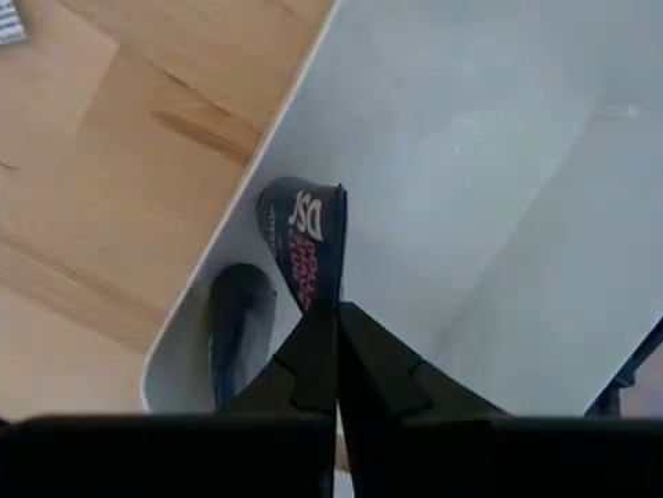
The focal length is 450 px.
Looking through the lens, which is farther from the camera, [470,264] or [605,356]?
[470,264]

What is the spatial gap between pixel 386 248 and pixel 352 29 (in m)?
0.094

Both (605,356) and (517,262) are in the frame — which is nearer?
(605,356)

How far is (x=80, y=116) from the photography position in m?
0.171

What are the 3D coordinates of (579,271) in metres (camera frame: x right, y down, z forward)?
(0.093, 0.009, 0.177)

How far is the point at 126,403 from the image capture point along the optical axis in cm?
21.7

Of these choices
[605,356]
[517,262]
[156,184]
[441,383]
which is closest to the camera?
[441,383]

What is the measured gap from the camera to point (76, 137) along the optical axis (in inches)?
6.81

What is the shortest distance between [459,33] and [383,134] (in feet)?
0.161

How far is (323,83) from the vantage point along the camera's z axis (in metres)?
0.183

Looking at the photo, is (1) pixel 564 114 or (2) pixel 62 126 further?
(1) pixel 564 114

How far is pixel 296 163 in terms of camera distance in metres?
0.191

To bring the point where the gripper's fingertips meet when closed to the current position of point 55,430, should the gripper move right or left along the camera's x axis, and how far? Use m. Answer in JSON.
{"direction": "left", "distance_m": 0.022}

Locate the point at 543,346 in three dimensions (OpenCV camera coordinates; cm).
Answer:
(8.0, 3.7, 17.6)

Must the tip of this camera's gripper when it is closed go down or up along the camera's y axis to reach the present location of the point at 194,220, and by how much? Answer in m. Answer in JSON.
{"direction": "up", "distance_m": 0.031}

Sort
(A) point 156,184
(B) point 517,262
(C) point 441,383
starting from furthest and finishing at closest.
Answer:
(B) point 517,262
(A) point 156,184
(C) point 441,383

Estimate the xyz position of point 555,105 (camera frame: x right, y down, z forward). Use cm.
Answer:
(9.7, -6.2, 20.2)

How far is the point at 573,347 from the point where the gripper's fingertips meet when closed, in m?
0.102

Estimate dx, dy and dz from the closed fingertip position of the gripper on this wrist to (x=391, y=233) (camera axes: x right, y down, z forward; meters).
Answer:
(0.026, -0.025, 0.101)

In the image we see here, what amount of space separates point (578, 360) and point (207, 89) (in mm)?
170

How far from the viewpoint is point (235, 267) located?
203 millimetres

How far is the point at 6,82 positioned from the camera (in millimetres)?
162

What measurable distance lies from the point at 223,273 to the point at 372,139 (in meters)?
0.089

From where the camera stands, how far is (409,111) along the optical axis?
0.632 feet

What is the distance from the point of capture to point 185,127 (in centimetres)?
18.0

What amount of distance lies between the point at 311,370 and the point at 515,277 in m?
0.160
